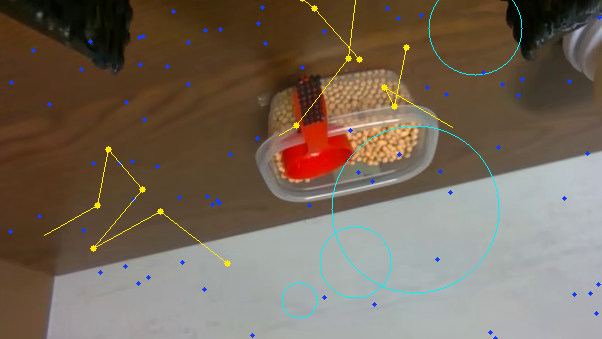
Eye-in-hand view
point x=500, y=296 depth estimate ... 51 centimeters
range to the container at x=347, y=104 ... 32 centimeters
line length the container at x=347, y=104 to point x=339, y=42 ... 5 centimeters
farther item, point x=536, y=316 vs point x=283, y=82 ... Point x=536, y=316
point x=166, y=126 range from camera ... 38 centimeters
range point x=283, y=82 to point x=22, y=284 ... 56 centimeters
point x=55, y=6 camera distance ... 7 centimeters
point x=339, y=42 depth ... 32 centimeters
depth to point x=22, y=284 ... 63 centimeters
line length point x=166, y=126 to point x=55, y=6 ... 32 centimeters
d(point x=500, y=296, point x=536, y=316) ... 5 centimeters
